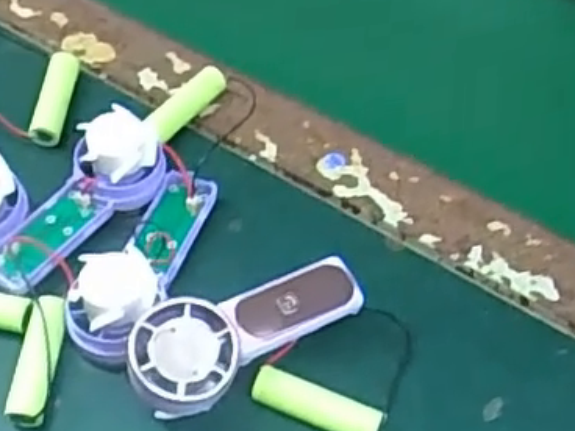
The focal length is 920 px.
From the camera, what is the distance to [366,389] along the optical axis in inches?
14.25

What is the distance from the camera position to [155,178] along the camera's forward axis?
1.331ft

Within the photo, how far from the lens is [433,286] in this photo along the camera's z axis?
392 mm

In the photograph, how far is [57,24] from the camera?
0.48m

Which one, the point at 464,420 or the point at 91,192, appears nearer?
the point at 464,420

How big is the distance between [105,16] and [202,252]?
0.16m

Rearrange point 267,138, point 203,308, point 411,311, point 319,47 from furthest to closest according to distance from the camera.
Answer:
1. point 319,47
2. point 267,138
3. point 411,311
4. point 203,308

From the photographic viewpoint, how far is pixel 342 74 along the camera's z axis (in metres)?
0.56

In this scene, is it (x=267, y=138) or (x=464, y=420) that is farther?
(x=267, y=138)

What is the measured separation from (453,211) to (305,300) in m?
0.10

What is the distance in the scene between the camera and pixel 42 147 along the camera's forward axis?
0.43 m

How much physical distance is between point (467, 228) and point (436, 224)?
1.4 cm

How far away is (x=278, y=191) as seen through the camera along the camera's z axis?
42.4 cm

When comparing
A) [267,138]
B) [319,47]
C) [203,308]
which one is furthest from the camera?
[319,47]

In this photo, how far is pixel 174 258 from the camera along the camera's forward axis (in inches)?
15.25

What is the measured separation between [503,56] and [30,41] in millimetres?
258

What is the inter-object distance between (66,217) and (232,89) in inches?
4.12

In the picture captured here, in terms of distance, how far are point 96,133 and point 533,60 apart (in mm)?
249

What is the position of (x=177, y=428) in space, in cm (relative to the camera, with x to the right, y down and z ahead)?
(-4.2, 8.1, 35.2)

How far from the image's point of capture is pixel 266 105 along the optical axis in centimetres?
44.5

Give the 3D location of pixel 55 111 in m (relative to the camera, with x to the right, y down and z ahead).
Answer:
(-0.117, -0.053, 0.464)

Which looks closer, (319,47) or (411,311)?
(411,311)

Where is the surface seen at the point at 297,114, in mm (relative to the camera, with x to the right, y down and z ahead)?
(5, -49, 444)
